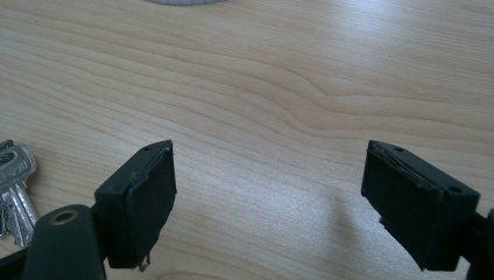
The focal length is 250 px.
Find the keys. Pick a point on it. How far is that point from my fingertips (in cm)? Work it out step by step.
Where the fingertips would meet: pixel (266, 159), depth ≈ 11.2 cm
Keys: pixel (13, 189), depth ≈ 12.2 cm
Ahead = object depth − fingertip depth = 12.2 − 11.2 = 1.0 cm
Right of the fingertips ≈ -12.2 cm
Down from the fingertips ≈ 1.5 cm
Total distance = √(ahead² + right² + down²) = √(1.0² + (-12.2)² + 1.5²) = 12.3 cm
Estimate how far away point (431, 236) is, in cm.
6.5
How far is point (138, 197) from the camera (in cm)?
6.7
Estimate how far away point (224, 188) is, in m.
0.125
